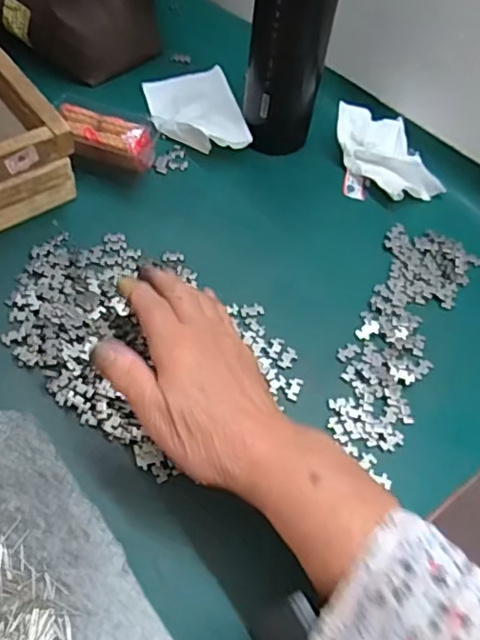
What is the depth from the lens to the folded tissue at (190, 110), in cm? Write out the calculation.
Edge pixels: (154, 124), (238, 105)
Physical size parallel to the image plane ≈ 8.2 cm
Size in the image = sqrt((238 - 154)^2 + (124 - 105)^2) = 86 px
Focal length ≈ 590 px
Depth = focal length * physical size / size in the image = 590 * 8.2 / 86 = 56.3 cm
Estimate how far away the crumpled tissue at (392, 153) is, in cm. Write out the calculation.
Edge pixels: (341, 101), (402, 199)
Physical size parallel to the image plane ≈ 10.5 cm
Size in the image = sqrt((402 - 341)^2 + (199 - 101)^2) = 115 px
Depth = focal length * physical size / size in the image = 590 * 10.5 / 115 = 53.9 cm
